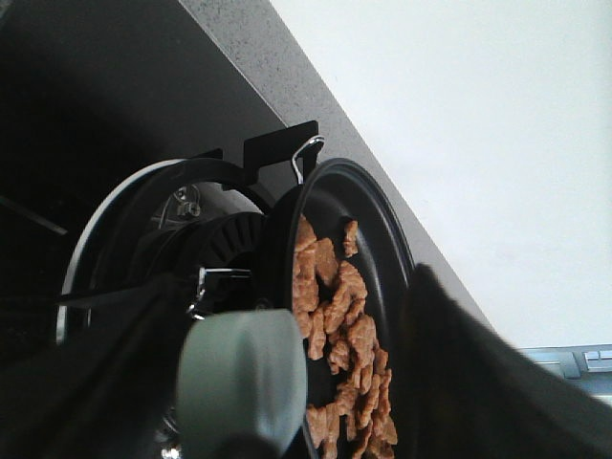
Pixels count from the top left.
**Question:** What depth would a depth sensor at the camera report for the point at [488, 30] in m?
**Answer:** 0.386 meters

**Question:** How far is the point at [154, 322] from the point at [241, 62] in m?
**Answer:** 0.277 meters

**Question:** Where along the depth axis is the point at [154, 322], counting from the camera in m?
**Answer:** 0.100 meters

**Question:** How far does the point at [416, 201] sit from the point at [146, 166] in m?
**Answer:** 0.440 meters

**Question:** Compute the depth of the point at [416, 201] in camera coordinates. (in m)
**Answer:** 0.618 meters

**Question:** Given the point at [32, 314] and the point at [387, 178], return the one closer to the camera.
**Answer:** the point at [32, 314]

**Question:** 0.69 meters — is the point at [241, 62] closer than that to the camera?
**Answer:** yes

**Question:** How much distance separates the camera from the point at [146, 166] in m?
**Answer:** 0.240 meters

